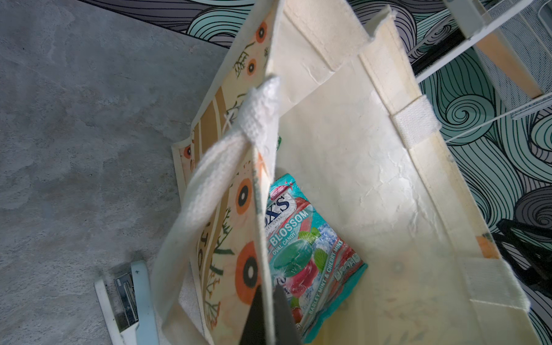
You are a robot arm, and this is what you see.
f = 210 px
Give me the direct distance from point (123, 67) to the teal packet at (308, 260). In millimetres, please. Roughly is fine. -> around 421 mm
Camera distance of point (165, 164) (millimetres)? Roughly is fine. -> around 329 mm
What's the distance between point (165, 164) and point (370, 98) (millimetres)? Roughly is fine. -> around 304 mm
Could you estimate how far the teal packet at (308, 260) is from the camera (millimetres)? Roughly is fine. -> around 257 mm
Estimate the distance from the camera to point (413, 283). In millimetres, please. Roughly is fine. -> around 249 mm
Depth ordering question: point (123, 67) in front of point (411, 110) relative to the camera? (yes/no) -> no
